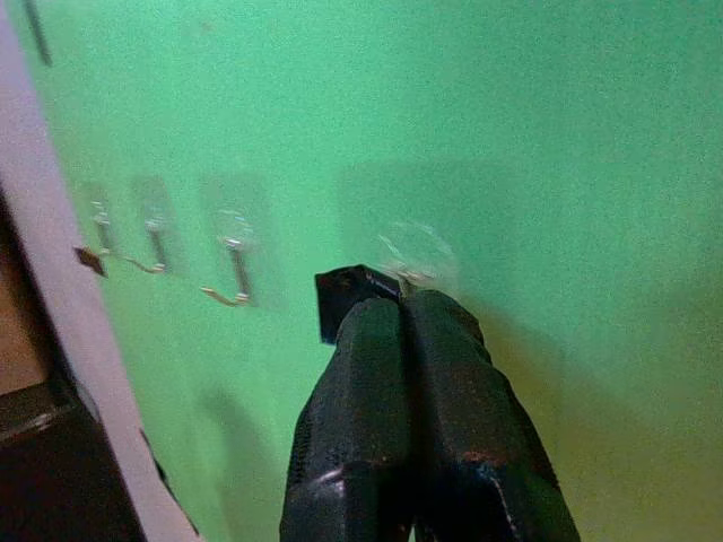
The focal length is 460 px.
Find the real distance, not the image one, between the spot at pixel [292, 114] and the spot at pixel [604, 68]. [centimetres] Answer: 8.4 centimetres
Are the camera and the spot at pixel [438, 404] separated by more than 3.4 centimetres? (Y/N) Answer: Y
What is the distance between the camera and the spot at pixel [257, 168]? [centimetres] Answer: 15.3 centimetres
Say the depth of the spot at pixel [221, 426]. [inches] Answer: 10.3 inches
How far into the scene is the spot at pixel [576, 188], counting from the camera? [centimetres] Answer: 8.0 centimetres
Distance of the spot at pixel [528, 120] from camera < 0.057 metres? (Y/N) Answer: N
